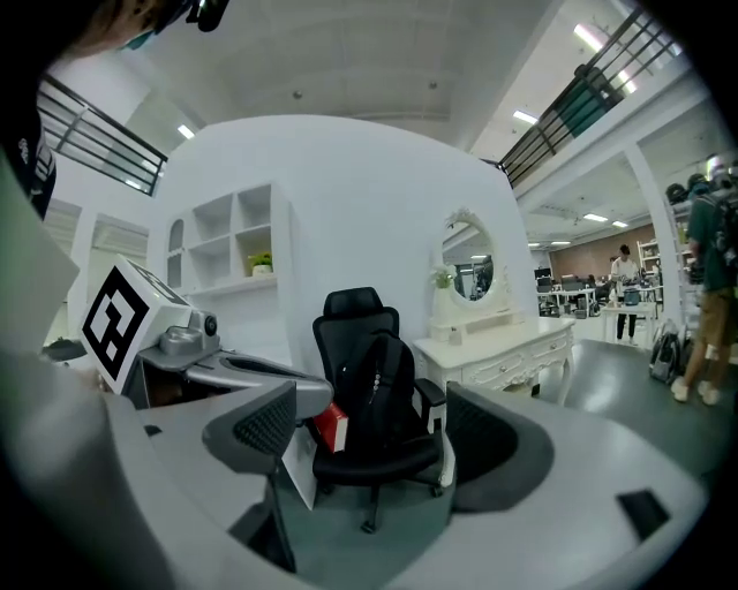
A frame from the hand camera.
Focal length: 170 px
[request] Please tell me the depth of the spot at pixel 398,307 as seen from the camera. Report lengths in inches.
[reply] About 44.3 inches from the camera.
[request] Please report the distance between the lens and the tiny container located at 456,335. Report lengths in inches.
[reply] It's 32.4 inches away.
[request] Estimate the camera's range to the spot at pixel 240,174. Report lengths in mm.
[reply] 1100 millimeters, roughly.
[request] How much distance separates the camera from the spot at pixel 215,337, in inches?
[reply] The depth is 5.1 inches.
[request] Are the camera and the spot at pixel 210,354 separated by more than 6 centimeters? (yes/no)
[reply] yes
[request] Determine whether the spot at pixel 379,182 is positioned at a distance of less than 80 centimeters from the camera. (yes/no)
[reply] no
